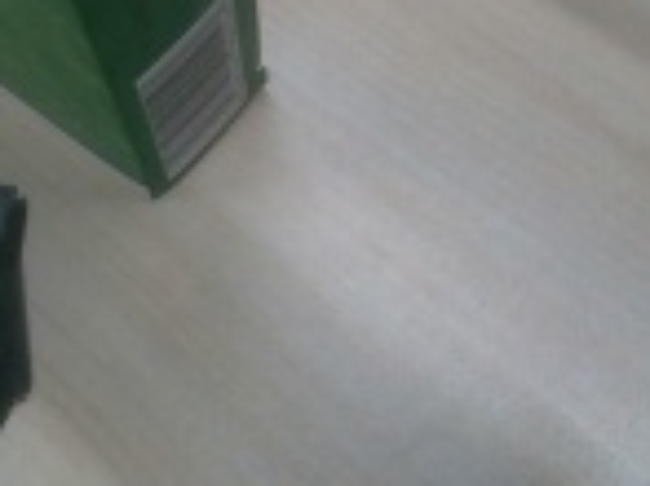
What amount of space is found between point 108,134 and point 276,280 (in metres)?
0.034

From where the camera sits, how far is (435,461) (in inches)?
5.53

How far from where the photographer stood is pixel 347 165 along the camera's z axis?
0.156 meters

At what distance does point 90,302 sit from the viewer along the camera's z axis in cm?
14.7

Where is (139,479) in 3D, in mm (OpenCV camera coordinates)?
(-26, 33, 139)

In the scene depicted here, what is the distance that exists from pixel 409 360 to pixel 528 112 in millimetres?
47

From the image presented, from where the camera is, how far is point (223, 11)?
12.9 cm

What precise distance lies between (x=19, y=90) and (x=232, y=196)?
1.49 inches

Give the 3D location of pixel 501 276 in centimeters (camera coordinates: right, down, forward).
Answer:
(2.7, 0.5, 15.0)

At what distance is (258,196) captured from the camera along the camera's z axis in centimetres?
15.4

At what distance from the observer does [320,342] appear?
0.479 ft

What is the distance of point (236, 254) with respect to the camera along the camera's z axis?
150mm

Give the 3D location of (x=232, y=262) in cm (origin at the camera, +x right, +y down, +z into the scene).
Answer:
(-1.5, 0.3, 15.0)

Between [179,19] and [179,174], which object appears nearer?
[179,19]

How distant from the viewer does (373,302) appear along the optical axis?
148mm

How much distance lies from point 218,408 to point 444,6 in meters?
0.079

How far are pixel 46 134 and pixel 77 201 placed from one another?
1.3cm

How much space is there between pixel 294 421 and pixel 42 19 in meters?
0.067

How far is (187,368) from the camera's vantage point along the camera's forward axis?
0.144 meters
